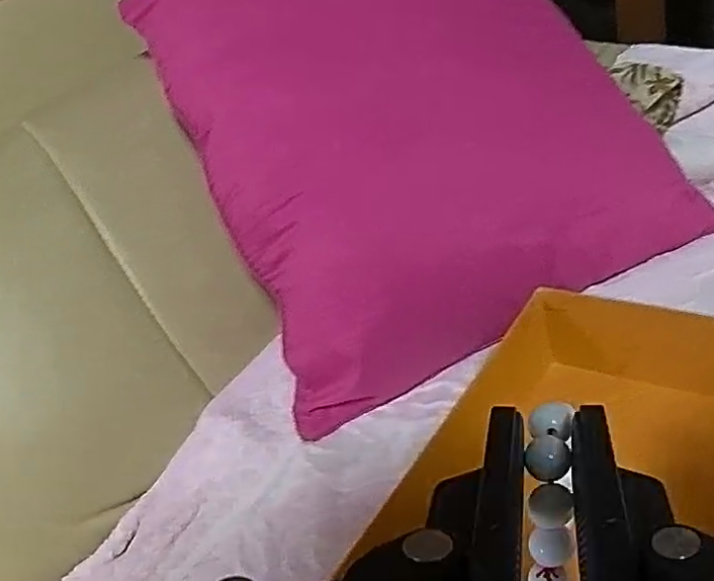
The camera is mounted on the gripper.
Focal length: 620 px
Query: what is distance between pixel (106, 17) and pixel (708, 517)
(Unit: inches) Round it. Digits only.
Result: 24
Query: what is distance between pixel (500, 25) and pixel (681, 571)
(Unit: inches) Round it. Digits only.
Result: 19
Query: what is distance between pixel (473, 69) and pixel (331, 224)
(Unit: inches) Round it. Digits only.
Result: 7
Query: How far back from the lens is pixel (331, 224) (inches)? Round it. Digits only.
Result: 15
Query: Can you tell how far pixel (106, 17) is from the camera (inches)? Round it. Digits only.
Result: 20
Query: For this image, determine the depth of pixel (708, 517). (Unit: inches) Round it. Digits only.
Result: 10
Query: Which sits further from the lens, pixel (473, 69) or pixel (681, 571)?
Result: pixel (473, 69)
